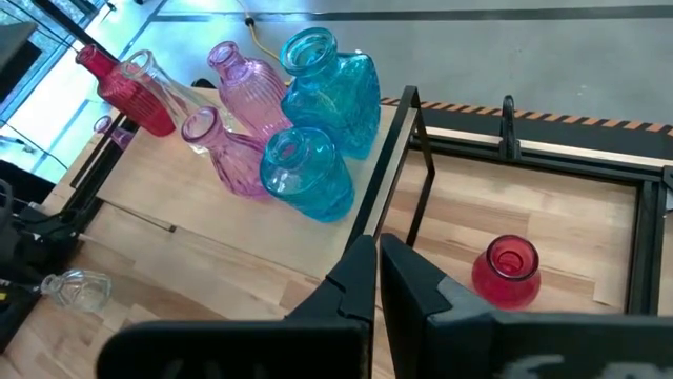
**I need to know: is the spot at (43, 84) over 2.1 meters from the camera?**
Yes

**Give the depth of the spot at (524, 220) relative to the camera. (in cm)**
Somewhere near 41.5 centimeters.

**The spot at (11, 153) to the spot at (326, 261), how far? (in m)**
About 3.448 meters apart.

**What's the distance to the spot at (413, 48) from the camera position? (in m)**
It's 1.775 meters away.

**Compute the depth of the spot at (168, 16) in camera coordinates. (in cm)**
Roughly 286.9 centimeters.

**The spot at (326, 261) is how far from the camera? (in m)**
Maybe 0.317 meters.

